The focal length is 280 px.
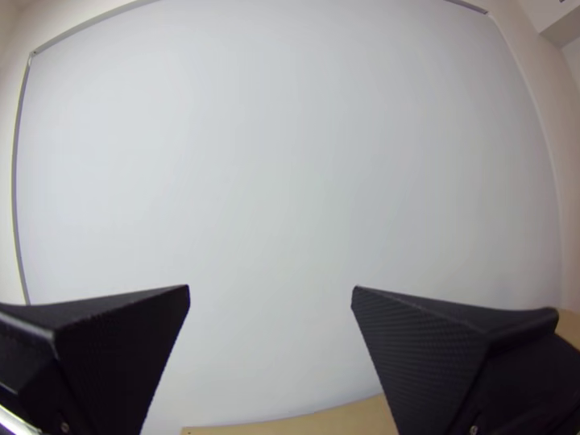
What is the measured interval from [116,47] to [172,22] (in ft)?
0.563

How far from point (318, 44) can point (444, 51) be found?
0.426m

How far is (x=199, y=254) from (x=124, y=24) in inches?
27.50

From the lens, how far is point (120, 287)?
1.718 ft

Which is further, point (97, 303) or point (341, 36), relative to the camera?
point (341, 36)

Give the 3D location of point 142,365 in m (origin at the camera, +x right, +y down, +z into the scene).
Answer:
(-0.042, 0.043, 0.063)

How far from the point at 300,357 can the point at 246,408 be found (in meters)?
0.191

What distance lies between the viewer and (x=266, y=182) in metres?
0.576

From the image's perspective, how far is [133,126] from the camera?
0.544m

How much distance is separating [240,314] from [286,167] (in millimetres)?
325

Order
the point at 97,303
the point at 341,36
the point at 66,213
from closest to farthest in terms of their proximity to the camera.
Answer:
the point at 97,303 < the point at 66,213 < the point at 341,36

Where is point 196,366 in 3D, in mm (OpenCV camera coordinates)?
(-203, 336, 534)

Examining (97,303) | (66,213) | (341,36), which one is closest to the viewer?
(97,303)

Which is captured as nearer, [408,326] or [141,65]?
[408,326]

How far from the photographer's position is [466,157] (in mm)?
648

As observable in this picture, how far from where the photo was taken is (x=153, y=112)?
0.552 m

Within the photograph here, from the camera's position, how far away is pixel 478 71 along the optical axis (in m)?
0.680

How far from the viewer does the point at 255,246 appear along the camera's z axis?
567 millimetres

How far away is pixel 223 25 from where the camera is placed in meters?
0.583

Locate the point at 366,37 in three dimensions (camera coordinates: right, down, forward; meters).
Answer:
(0.219, -0.492, 0.627)

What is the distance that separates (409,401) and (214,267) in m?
0.528

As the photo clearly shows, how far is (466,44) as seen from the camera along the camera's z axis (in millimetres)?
680

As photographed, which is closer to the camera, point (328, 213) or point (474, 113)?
point (328, 213)
